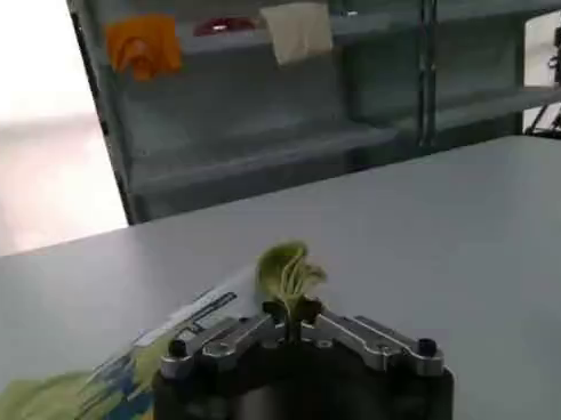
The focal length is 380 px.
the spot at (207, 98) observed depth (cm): 141.7
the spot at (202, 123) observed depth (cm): 143.8
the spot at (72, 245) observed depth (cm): 53.1
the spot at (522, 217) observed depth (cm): 44.4
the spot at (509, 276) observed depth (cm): 33.9
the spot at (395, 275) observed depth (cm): 36.2
